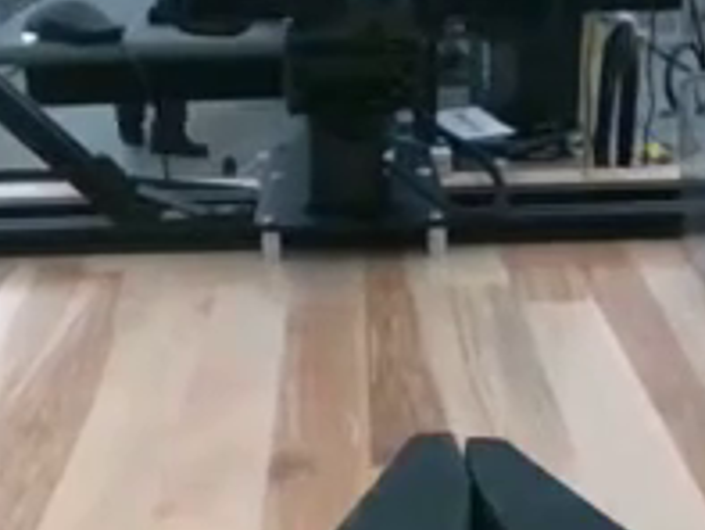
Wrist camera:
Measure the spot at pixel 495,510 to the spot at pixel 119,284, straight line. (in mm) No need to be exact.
Between the spot at pixel 495,510 and the spot at pixel 119,284, the distance is 640 millimetres.
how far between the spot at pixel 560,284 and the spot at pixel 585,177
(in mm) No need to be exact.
The Euclidean distance from the spot at pixel 560,284 to the spot at pixel 585,177 measures 171 millimetres.
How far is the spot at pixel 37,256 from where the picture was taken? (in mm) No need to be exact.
The camera is separated from the spot at pixel 37,256 by 764 millimetres.
